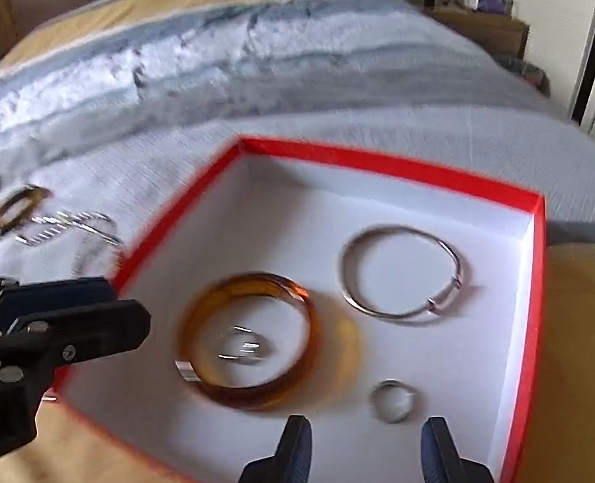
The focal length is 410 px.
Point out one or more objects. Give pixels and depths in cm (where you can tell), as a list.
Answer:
- box [531,337]: 14.9 cm
- amber bangle [251,350]

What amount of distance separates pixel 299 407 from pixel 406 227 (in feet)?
0.416

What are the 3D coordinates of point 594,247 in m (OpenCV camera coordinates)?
(0.194, -0.005, 0.220)

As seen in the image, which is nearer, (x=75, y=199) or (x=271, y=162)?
(x=271, y=162)

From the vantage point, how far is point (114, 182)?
0.333 metres

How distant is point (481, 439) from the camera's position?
5.84 inches

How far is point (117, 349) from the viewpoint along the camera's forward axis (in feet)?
0.439

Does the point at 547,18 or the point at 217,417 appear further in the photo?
the point at 547,18

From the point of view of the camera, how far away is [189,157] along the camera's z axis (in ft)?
1.106

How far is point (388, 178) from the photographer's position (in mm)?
251

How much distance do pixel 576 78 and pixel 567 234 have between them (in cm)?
125.3

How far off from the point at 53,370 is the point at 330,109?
0.338 m

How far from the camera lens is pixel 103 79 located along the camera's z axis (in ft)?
2.154

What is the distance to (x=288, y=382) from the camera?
0.177 m

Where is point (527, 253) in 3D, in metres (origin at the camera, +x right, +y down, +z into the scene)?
(0.128, 0.002, 0.205)

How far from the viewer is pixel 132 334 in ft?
0.459

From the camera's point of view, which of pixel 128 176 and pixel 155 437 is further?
pixel 128 176

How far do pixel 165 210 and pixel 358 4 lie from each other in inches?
36.24
